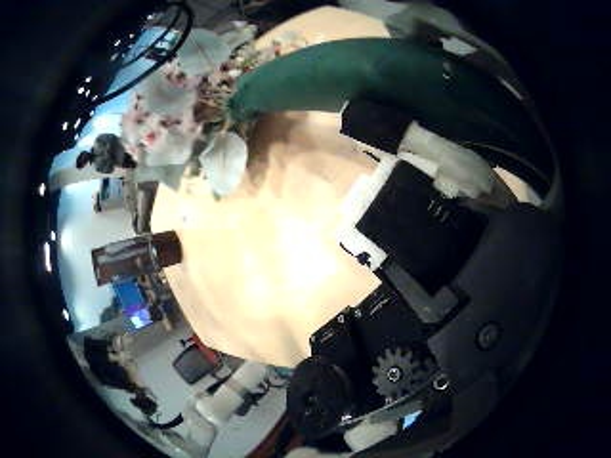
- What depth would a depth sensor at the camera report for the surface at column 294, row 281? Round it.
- 9 in
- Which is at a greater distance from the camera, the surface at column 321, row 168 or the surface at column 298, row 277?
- the surface at column 298, row 277
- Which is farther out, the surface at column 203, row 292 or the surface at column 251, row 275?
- the surface at column 203, row 292
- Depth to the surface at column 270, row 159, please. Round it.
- 8 in
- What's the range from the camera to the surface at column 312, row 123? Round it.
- 7 in
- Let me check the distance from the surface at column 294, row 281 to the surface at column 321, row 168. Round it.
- 7 in
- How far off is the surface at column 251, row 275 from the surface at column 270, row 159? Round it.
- 8 in
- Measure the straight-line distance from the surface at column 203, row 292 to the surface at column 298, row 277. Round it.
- 14 in
